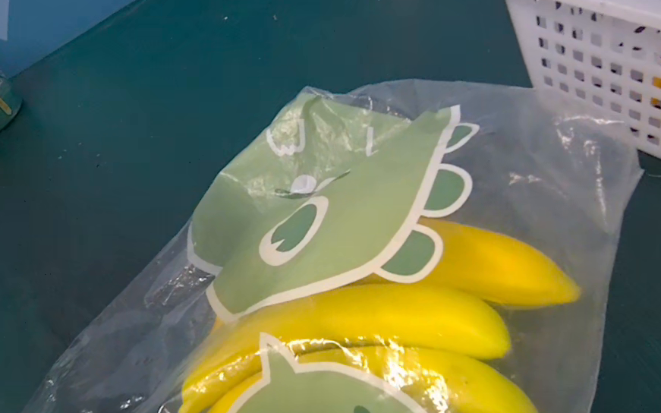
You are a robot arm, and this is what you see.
depth of the point at x=254, y=310
(Unit: centimeters) Answer: about 24.9 cm
Give an estimate of the distance between the point at x=384, y=36 and the point at x=351, y=14. (Unit: centimeters) Answer: about 6.1 cm
Give the depth of the point at x=118, y=285 relative to the camera. (Unit: centimeters) Answer: about 35.3 cm
In three-dimensional space, how far apart are the point at x=89, y=117 and the point at x=254, y=310? (Unit: centimeters) Answer: about 36.6 cm
I'd like the distance from the camera to the point at x=167, y=257. (Unit: centimeters) Answer: about 35.7 cm
